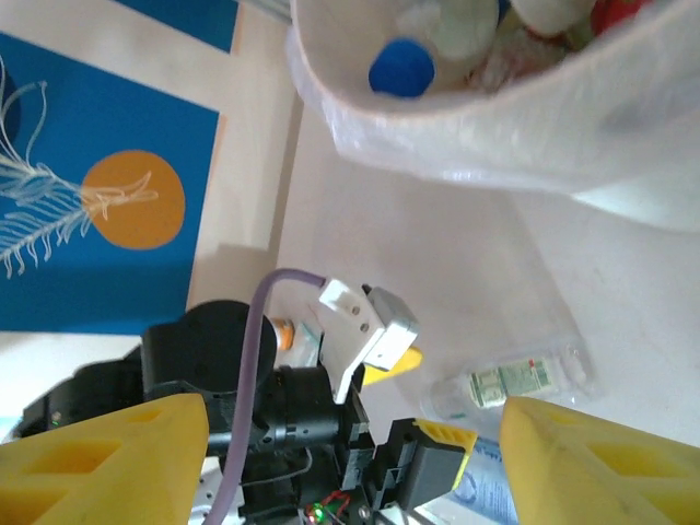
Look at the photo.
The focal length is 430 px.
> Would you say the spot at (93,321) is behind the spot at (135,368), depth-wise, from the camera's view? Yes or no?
yes
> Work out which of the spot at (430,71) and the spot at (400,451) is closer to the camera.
spot at (430,71)
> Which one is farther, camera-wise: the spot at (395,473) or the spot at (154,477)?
spot at (395,473)
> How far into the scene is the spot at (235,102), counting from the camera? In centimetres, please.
79.5
